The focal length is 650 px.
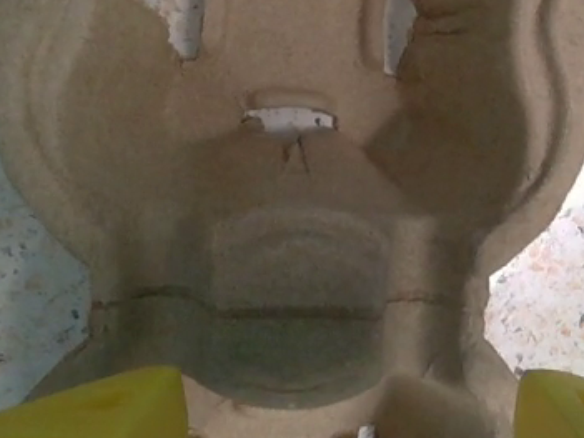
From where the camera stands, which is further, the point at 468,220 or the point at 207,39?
the point at 207,39

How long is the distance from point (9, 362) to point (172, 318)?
0.209 feet

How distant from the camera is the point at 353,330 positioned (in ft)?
0.382

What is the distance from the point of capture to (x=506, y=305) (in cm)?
16.3

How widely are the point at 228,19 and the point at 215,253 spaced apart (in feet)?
0.194

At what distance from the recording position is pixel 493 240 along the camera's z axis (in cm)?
11.5

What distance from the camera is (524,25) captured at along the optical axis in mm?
109

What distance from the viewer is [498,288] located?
0.162 metres

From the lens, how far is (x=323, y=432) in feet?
0.542

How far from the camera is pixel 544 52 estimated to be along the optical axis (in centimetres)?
10.9

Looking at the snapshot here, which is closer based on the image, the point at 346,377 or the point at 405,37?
the point at 346,377

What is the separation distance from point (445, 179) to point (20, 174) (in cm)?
7.8

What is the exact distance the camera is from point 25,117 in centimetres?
10.4

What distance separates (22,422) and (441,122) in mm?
95

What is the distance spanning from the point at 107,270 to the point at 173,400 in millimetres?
30

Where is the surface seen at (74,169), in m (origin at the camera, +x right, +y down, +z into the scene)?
(-0.036, -0.008, 0.109)

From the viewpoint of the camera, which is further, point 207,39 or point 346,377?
point 207,39

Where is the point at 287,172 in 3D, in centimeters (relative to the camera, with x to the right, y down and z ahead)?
(-0.1, -0.9, 12.8)

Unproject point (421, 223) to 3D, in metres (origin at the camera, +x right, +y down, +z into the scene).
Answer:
(0.025, 0.001, 0.123)

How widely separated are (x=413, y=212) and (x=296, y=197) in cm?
2.4

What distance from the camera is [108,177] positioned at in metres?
0.114
